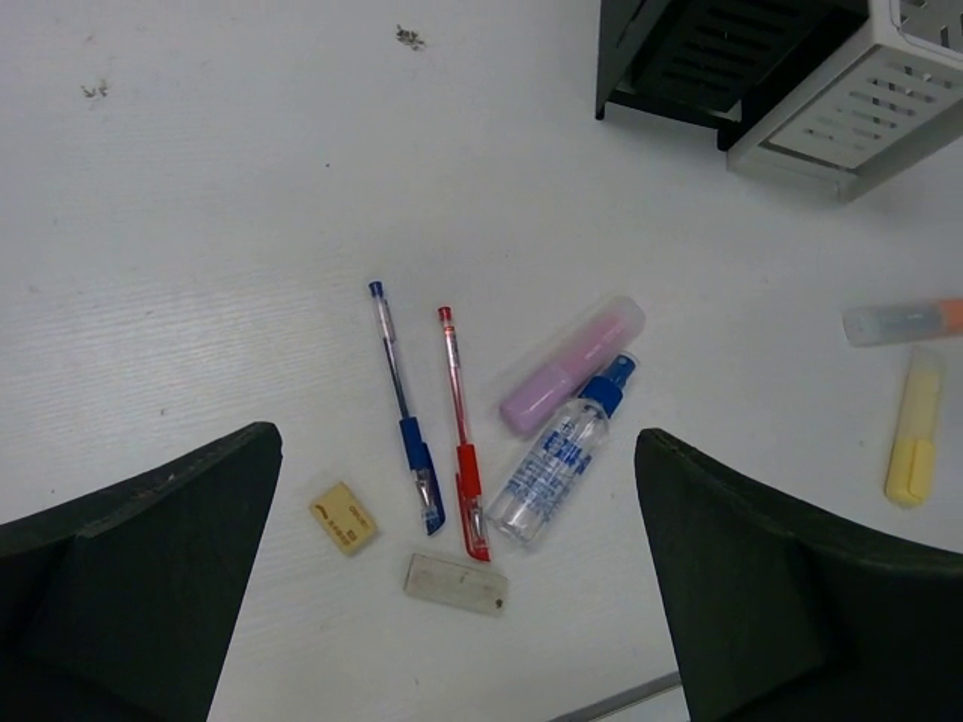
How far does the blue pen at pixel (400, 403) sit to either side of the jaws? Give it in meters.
0.037 meters to the left or so.
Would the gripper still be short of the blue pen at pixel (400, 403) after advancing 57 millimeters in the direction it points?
Yep
